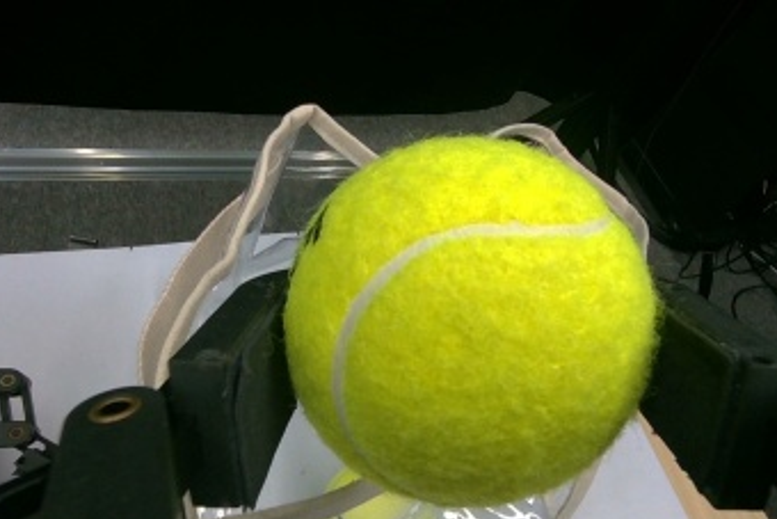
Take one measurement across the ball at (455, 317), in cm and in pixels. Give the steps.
True span ≈ 5.8 cm
Edge pixels: (295, 268), (644, 375)
Span in pixels = √((644 - 295)² + (375 - 268)²) = 365 px
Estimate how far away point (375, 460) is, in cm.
7.6
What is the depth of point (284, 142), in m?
0.221
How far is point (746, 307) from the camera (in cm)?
150.6
